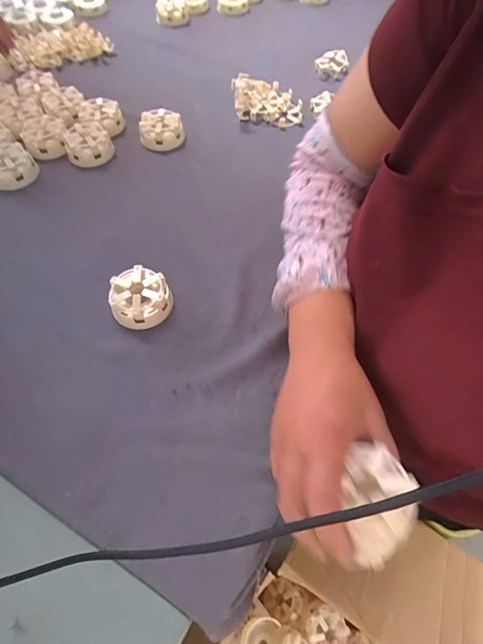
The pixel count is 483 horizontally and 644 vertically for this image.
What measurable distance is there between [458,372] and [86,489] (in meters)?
0.312

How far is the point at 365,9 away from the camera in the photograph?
2.990 ft

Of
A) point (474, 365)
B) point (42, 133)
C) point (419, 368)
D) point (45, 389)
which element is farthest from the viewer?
point (42, 133)

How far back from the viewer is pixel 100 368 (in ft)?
1.303

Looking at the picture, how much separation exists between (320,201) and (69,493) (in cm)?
35.1

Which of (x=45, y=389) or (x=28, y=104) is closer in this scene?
(x=45, y=389)

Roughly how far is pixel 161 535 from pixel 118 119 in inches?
23.05

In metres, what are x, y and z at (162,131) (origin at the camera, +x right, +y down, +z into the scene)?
(-0.116, -0.281, 0.563)

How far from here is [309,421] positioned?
0.922ft

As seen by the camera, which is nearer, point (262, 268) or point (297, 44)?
point (262, 268)

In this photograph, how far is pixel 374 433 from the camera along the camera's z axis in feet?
0.933

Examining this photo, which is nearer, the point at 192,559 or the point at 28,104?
the point at 192,559

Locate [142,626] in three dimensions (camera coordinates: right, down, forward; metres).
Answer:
(-0.075, 0.231, 0.289)

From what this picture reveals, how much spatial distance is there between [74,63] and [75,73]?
0.018m

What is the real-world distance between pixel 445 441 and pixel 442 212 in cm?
16.1

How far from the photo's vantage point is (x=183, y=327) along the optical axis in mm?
423

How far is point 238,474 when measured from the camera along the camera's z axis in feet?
1.098

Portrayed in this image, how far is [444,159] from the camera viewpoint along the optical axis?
263mm

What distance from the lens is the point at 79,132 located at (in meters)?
0.559

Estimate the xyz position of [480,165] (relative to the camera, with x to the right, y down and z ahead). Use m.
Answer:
(0.153, -0.101, 0.245)

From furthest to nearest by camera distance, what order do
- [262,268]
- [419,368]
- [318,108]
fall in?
[318,108] → [262,268] → [419,368]

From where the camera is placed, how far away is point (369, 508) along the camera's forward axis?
7.54 inches
